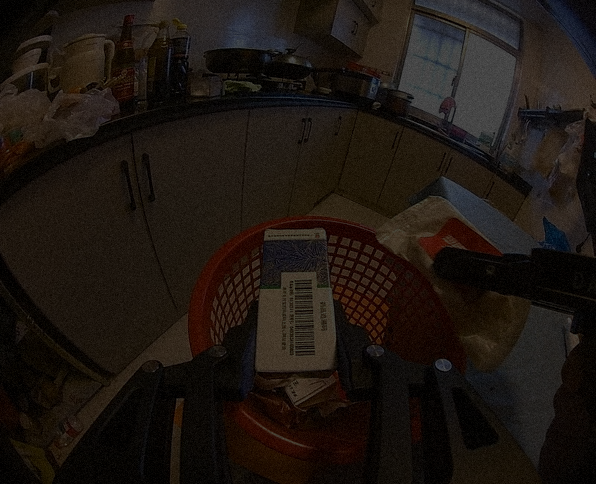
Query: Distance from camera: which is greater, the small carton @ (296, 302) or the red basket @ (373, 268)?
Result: red basket
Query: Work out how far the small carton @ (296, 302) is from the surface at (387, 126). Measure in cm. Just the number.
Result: 166.5
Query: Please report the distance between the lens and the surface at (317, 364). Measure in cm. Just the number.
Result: 8.4
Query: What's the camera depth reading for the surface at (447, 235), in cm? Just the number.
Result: 13.3
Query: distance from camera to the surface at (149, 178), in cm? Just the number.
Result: 43.3
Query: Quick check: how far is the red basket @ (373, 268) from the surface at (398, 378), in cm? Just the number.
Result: 17.5
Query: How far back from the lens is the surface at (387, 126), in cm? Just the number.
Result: 135.9
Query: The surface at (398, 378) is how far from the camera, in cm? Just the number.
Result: 6.1
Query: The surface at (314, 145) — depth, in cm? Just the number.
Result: 113.1
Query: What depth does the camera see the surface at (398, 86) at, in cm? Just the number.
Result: 159.8
